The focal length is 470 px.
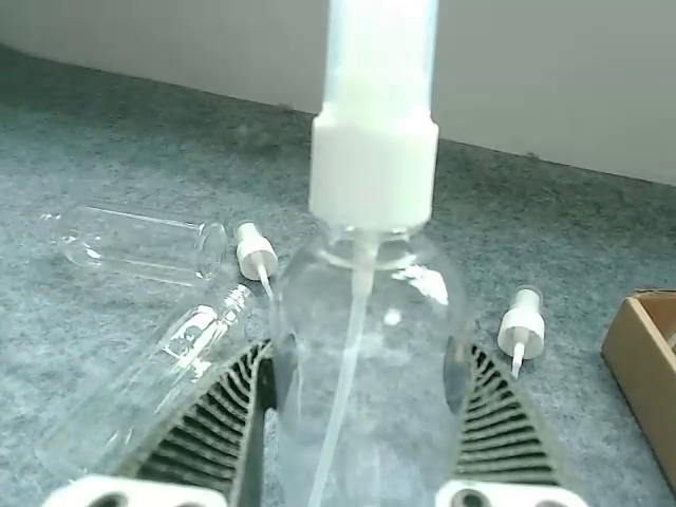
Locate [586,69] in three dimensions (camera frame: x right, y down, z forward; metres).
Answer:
(0.187, -0.147, 0.379)

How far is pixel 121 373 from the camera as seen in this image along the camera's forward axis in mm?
242

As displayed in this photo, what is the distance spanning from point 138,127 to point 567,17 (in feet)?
1.251

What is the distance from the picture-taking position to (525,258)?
32.4 centimetres

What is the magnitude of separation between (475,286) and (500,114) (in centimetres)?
19.8

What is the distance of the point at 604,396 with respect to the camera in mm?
242

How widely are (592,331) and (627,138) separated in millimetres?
208

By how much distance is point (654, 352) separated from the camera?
0.710 ft

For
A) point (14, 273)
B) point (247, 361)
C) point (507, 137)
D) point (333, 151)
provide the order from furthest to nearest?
point (507, 137) > point (14, 273) > point (247, 361) > point (333, 151)

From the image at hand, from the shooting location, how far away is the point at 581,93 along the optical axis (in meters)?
0.391

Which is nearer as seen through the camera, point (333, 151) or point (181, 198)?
point (333, 151)

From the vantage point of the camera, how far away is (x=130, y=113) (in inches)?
18.75

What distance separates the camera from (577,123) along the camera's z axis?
40.5 cm

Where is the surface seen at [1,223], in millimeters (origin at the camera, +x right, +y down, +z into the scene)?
(-243, -22, 332)

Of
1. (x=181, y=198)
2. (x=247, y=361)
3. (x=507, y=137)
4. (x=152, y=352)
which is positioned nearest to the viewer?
(x=247, y=361)

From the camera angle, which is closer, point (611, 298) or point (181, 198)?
point (611, 298)

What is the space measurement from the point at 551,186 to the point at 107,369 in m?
0.348

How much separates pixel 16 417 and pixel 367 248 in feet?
0.724

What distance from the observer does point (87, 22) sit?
20.74 inches

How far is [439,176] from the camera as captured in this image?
40.2 centimetres

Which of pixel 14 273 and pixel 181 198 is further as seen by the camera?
pixel 181 198

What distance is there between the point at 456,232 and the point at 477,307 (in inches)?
2.91

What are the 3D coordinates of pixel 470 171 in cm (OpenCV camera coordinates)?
(10.4, -7.1, 41.0)
